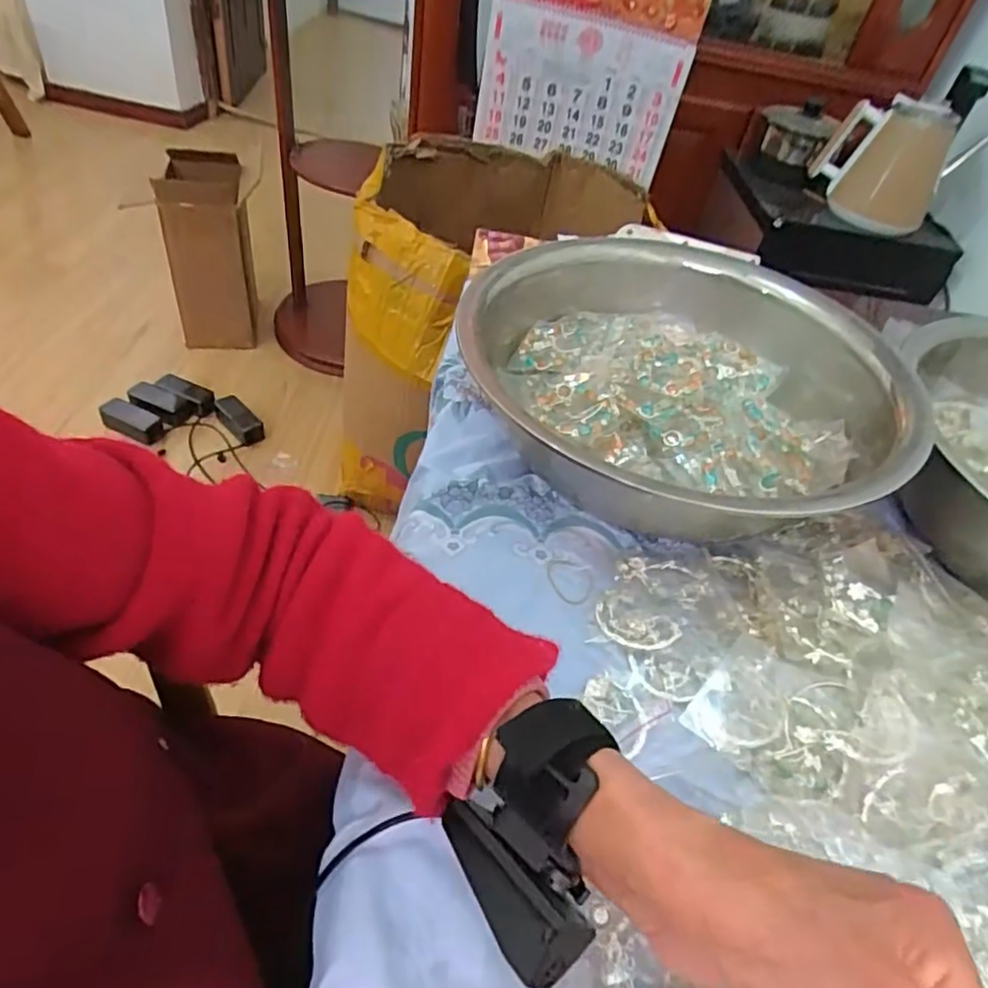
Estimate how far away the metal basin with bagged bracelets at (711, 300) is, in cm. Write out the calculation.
Edge pixels: (464, 363), (933, 423)
Physical span ≈ 40.6 cm
Span in the image = sqrt((933 - 464)^2 + (423 - 363)^2) = 473 px
Focal length ≈ 630 px
Distance from the camera = focal length * physical span / span in the image = 630 * 40.6 / 473 = 54.1 cm
